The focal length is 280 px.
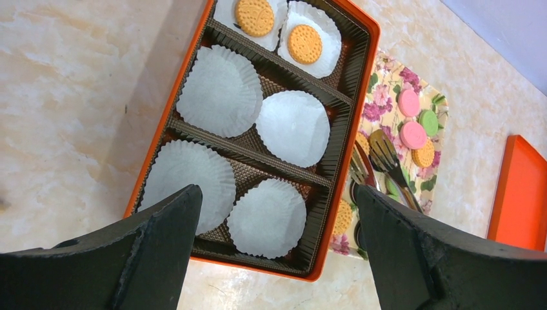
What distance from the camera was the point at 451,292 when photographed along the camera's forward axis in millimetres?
67

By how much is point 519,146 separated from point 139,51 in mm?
754

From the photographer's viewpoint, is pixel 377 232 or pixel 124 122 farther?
pixel 124 122

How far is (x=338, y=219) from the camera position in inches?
14.28

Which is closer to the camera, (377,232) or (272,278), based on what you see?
(377,232)

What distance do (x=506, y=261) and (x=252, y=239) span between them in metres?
0.280

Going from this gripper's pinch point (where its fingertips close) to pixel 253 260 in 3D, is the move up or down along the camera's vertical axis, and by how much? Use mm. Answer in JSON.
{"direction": "down", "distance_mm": 87}

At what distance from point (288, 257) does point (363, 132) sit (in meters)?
0.205

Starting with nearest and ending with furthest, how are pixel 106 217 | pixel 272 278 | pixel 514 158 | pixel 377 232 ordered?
pixel 377 232, pixel 106 217, pixel 272 278, pixel 514 158

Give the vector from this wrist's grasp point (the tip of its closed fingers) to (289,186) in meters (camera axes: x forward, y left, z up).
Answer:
(0.174, -0.013, -0.017)

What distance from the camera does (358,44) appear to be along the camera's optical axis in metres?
0.372

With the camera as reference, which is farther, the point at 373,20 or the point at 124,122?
the point at 373,20

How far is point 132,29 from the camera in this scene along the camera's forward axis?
27.8 centimetres

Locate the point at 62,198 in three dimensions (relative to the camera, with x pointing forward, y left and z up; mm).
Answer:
(245, 192, -39)

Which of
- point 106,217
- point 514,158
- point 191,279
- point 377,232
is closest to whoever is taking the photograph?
point 377,232

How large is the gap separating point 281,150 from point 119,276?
267mm

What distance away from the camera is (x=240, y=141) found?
315 mm

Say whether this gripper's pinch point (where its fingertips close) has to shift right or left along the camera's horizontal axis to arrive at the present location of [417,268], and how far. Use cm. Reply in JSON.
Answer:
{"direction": "right", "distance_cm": 4.2}

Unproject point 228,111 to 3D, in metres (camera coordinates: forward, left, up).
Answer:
(0.311, 0.055, 0.049)

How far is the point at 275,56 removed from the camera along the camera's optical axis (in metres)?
0.298

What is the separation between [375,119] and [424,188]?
0.152 meters

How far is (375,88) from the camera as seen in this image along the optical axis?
1.375 feet

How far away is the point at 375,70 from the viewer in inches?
16.61

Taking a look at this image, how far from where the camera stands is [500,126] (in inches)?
23.21

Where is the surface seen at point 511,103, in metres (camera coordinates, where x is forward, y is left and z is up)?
(0.616, -0.523, 0.116)

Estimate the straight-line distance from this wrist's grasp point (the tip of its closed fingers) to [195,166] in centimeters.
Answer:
16.1

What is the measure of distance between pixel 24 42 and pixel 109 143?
4.20 inches
